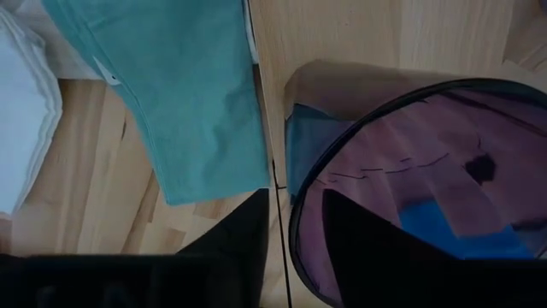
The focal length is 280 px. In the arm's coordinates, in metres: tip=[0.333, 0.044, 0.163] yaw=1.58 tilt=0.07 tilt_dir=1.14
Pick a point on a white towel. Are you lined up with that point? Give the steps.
White towel: at (29, 85)
Going straight down, the gripper lands at: (278, 121)
Gap right in the image ≈ -0.201 m
Gap up in the image ≈ 0.032 m
Image right, in the arm's axes = (cos(yaw), sin(yaw)) = (cos(1.58), sin(1.58)) = (-0.009, 1.000)
Image up, in the arm's axes = (-sin(yaw), cos(yaw)) = (-1.000, -0.009)
Move = gap right * image right + gap up * image up = -0.201 * (-0.009, 1.000) + 0.032 * (-1.000, -0.009) = (-0.030, -0.201) m
Target = tip + move = (0.333, 0.044) + (-0.030, -0.201) = (0.303, -0.157) m
Length of the move = sqrt((-0.030)^2 + (-0.201)^2) = 0.203 m
Lined up (within 0.02 m)? 0.203 >= 0.02, so no
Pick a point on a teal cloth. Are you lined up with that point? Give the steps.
Teal cloth: at (167, 44)
Going straight down, the gripper lands at: (278, 121)
Gap right in the image ≈ -0.082 m
Gap up in the image ≈ 0.061 m
Image right, in the arm's axes = (cos(yaw), sin(yaw)) = (cos(1.58), sin(1.58)) = (-0.009, 1.000)
Image up, in the arm's axes = (-sin(yaw), cos(yaw)) = (-1.000, -0.009)
Move = gap right * image right + gap up * image up = -0.082 * (-0.009, 1.000) + 0.061 * (-1.000, -0.009) = (-0.060, -0.083) m
Target = tip + move = (0.333, 0.044) + (-0.060, -0.083) = (0.273, -0.039) m
Length of the move = sqrt((-0.060)^2 + (-0.083)^2) = 0.102 m
Lined up (within 0.02 m)? 0.102 >= 0.02, so no
